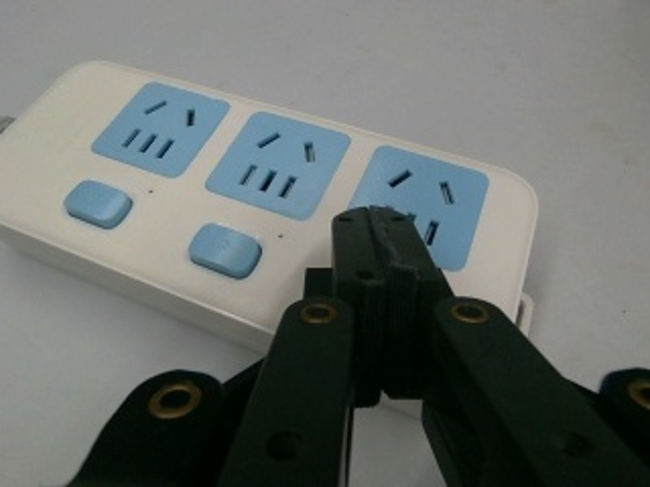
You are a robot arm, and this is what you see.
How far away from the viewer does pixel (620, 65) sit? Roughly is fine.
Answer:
18 cm
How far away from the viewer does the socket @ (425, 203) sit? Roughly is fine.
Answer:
12 cm
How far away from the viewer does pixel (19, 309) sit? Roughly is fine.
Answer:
15 cm
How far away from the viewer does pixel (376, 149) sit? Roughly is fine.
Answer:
13 cm
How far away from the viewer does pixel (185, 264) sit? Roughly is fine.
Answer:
12 cm
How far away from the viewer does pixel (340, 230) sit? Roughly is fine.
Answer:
10 cm
